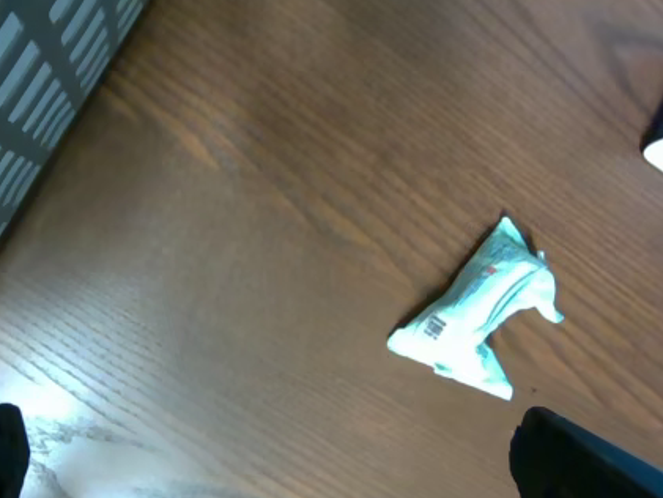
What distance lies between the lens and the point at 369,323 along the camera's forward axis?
1.226 ft

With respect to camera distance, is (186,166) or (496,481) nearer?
(186,166)

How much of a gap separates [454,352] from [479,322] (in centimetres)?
2.6

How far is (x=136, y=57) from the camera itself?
327 millimetres

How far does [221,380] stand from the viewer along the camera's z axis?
34.4 centimetres

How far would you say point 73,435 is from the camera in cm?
31.6

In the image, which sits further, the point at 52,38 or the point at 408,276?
the point at 408,276

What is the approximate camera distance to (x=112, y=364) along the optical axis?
323 mm

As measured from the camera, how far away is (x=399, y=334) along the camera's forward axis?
1.208 ft

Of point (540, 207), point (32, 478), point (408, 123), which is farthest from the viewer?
point (540, 207)

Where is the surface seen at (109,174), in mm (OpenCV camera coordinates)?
(-147, -49, 322)

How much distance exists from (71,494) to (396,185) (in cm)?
30.7

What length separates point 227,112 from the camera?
0.344 m

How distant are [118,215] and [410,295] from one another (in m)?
0.213

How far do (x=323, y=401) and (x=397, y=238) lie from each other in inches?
5.03

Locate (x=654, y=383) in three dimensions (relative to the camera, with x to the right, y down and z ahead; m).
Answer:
(0.257, 0.109, 0.442)

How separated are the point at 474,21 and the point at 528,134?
0.094 meters

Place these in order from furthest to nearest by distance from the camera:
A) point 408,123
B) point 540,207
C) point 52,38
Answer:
1. point 540,207
2. point 408,123
3. point 52,38

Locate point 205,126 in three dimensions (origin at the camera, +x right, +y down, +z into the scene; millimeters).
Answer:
(-86, -83, 340)

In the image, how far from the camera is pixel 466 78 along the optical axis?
395 millimetres

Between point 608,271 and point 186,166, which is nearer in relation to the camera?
point 186,166

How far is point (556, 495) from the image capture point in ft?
0.288

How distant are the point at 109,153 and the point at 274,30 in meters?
0.142
